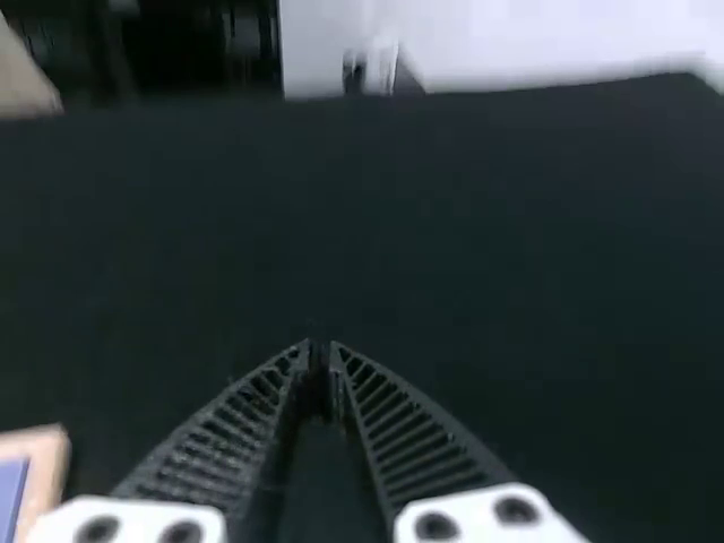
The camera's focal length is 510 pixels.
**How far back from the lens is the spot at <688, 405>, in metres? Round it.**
0.24 m.

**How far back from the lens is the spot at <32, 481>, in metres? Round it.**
0.20 m.

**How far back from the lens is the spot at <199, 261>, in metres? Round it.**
0.29 m.

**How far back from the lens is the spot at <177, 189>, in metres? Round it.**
0.33 m.

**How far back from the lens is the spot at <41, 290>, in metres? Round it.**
0.27 m.

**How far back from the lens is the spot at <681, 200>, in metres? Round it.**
0.34 m.

